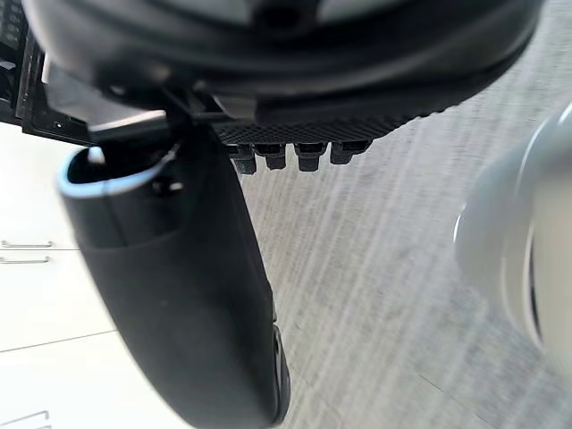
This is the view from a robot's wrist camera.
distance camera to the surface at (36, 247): 92.7 cm.
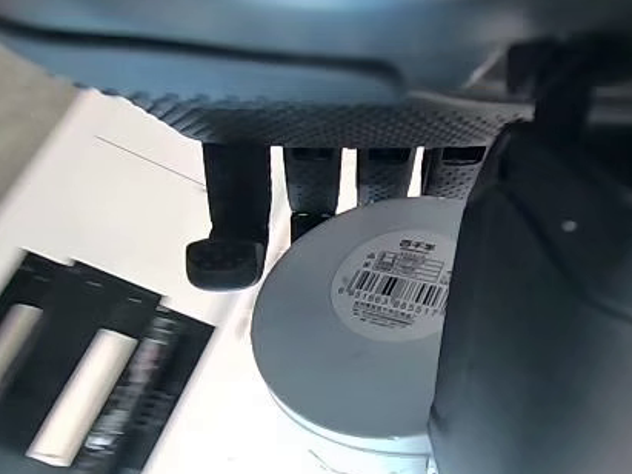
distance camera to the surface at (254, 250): 13.6 cm.
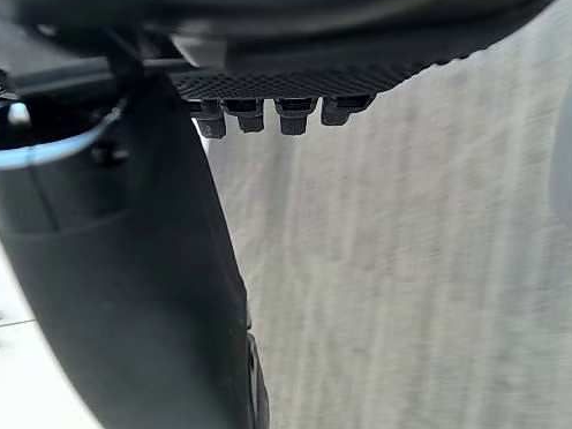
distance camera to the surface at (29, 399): 75.6 cm.
